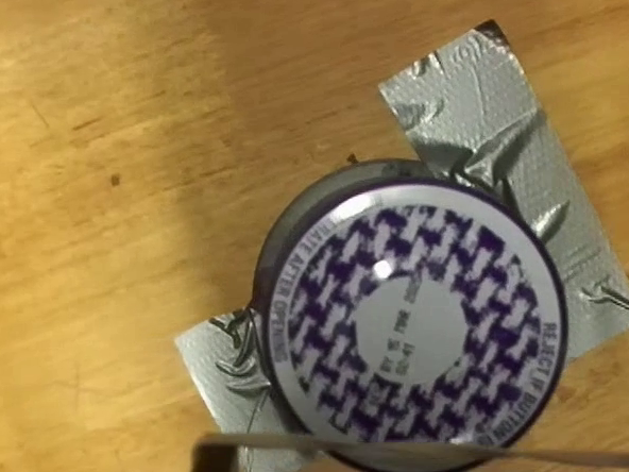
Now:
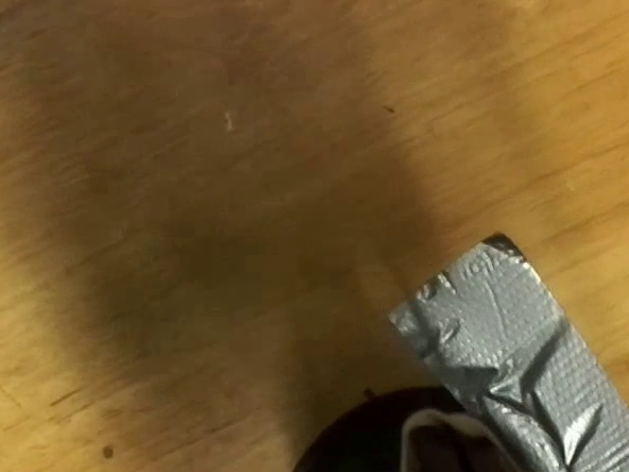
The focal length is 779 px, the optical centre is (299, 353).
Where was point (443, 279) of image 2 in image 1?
[433, 59]
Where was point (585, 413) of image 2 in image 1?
[552, 208]
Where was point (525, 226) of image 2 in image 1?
[516, 19]
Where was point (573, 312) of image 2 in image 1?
[551, 107]
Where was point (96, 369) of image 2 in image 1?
[117, 101]
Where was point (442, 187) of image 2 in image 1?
out of view
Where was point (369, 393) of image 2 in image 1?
[352, 159]
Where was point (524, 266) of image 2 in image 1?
[509, 56]
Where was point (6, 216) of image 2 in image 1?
out of view
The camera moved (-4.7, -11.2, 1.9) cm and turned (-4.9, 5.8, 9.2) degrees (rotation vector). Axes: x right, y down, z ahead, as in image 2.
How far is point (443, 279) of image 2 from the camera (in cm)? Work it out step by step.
Match in image 1: (433, 59)
Lens distortion: small
Without the rotation = (433, 59) rotated by (4.9, -5.8, -9.2) degrees = (301, -29)
Parallax in y = -29 - 279 = -308 px
Pixels from centre = -29 - 353 = -382 px
Depth = (focal length * move down - pixels from centre * move ahead) / parallax = (779 * (-11.2) - (-382) * 1.9) / (-308) = (-8724.8 - (-725.8)) / (-308) = -7999 / (-308) = 26.0 cm
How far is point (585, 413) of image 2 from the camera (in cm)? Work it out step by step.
Match in image 1: (552, 208)
Lens distortion: small
Without the rotation = (552, 208) rotated by (4.9, -5.8, -9.2) degrees = (441, 110)
Parallax in y = 110 - 413 = -303 px
Pixels from centre = 110 - 353 = -243 px
Depth = (focal length * move down - pixels from centre * move ahead) / parallax = (779 * (-11.2) - (-243) * 1.9) / (-303) = (-8724.8 - (-461.7)) / (-303) = -8263.1 / (-303) = 27.3 cm
